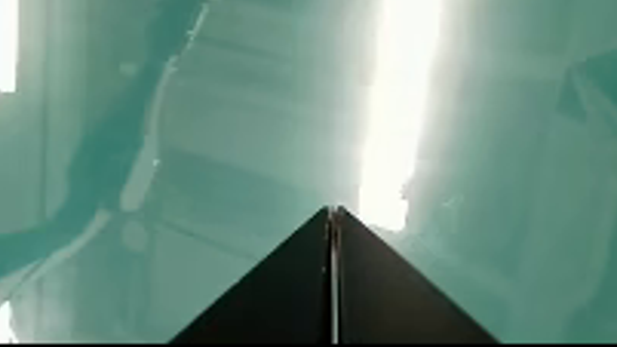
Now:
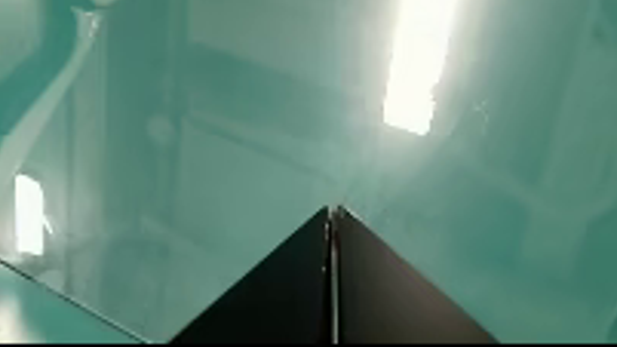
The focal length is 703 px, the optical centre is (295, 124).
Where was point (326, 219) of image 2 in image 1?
on the gripper
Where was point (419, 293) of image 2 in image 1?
on the gripper
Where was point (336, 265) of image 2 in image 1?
on the gripper
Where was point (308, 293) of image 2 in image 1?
on the gripper
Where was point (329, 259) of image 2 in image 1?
on the gripper
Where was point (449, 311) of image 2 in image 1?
on the gripper
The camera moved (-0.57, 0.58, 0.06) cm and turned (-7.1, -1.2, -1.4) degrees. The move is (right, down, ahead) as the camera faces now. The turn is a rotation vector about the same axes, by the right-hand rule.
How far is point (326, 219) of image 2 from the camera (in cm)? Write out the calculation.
Same point in image 1: it moves with the camera, so can't triangulate
Estimated depth ≈ 16.1 cm
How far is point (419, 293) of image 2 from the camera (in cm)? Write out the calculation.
Same point in image 1: it moves with the camera, so can't triangulate
Estimated depth ≈ 12.0 cm
